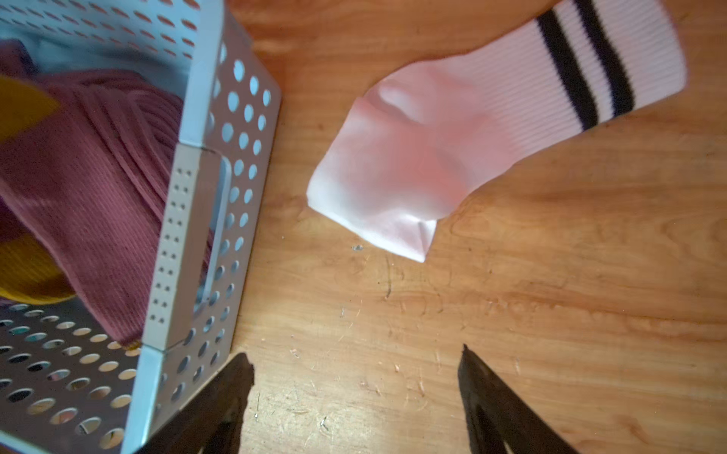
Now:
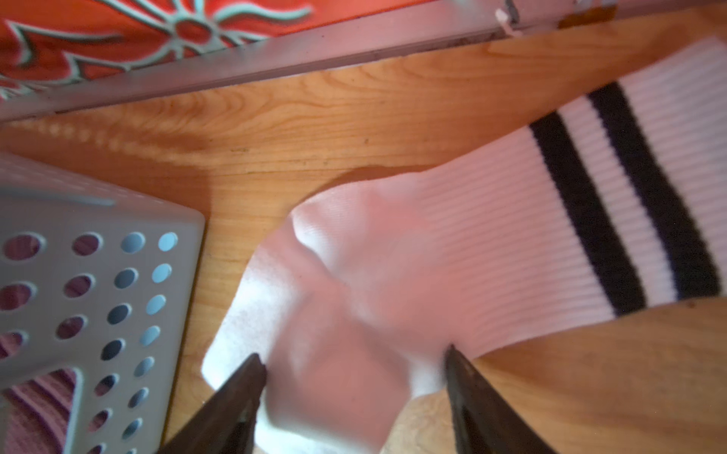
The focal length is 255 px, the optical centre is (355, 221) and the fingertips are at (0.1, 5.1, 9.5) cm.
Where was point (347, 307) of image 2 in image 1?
[426, 140]
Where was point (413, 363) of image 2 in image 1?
[471, 170]
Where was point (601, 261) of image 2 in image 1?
[576, 97]
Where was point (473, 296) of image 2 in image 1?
[501, 127]
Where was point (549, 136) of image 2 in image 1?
[547, 25]
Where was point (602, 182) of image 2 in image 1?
[577, 51]
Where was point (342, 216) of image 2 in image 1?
[417, 84]
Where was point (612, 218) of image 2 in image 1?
[582, 71]
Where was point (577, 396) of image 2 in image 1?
[547, 185]
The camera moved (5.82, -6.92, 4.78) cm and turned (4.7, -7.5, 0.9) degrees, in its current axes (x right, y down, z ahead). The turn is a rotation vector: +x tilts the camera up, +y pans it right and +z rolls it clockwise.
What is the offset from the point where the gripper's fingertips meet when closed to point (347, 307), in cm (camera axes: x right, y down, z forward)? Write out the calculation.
Same point in image 1: (426, 140)
Lens distortion: small, but non-square pixels can throw off triangulation
Depth ~ 9.8 cm
Right of the camera ~ -0.3 cm
Down from the camera ~ 3.1 cm
Offset = (right, down, depth) - fingertips = (-0.3, 3.1, 9.8) - (0.1, 5.1, 9.5) = (-0.4, -2.0, 0.3) cm
Between the fingers? maybe
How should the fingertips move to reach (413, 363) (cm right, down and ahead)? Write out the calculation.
Same point in image 1: (471, 170)
Lens distortion: small, but non-square pixels can throw off triangulation
Depth ~ 9.1 cm
Right of the camera ~ 2.1 cm
Down from the camera ~ 4.7 cm
Offset = (right, down, depth) - fingertips = (2.1, 4.7, 9.1) - (0.1, 5.1, 9.5) = (2.0, -0.4, -0.4) cm
Between the fingers? maybe
